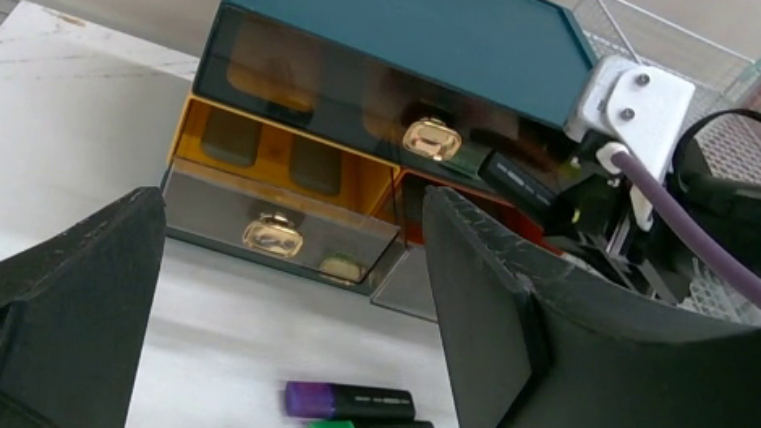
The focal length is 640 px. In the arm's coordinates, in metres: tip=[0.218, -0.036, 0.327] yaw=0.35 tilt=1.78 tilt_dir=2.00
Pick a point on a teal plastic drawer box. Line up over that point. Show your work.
Teal plastic drawer box: pixel (358, 39)
Spot straight below the gripper: below the image
Error right in the image ≈ 0.072 m
Error up in the image ≈ 0.259 m
Image right, in the arm's axes = (cos(yaw), sin(yaw)) = (cos(0.35), sin(0.35)) = (0.939, 0.343)
Image up, in the arm's axes = (-sin(yaw), cos(yaw)) = (-0.343, 0.939)
Move = error right · image right + error up · image up = 0.072 · (0.939, 0.343) + 0.259 · (-0.343, 0.939) = (-0.021, 0.268) m
New position = tip + move = (0.218, -0.036) + (-0.021, 0.268) = (0.197, 0.232) m
Length of the move = √((-0.021)² + 0.268²) = 0.269 m
Already lined up (within 0.02 m)? 0.269 ≥ 0.02, so no
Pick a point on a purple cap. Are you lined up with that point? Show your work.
Purple cap: pixel (306, 401)
Spot straight below the gripper: below the image
Error right in the image ≈ 0.120 m
Error up in the image ≈ 0.131 m
Image right, in the arm's axes = (cos(yaw), sin(yaw)) = (cos(0.35), sin(0.35)) = (0.939, 0.343)
Image up, in the arm's axes = (-sin(yaw), cos(yaw)) = (-0.343, 0.939)
Move = error right · image right + error up · image up = 0.120 · (0.939, 0.343) + 0.131 · (-0.343, 0.939) = (0.068, 0.164) m
New position = tip + move = (0.218, -0.036) + (0.068, 0.164) = (0.286, 0.128) m
Length of the move = √(0.068² + 0.164²) = 0.178 m
Lined up (within 0.02 m)? 0.178 ≥ 0.02, so no
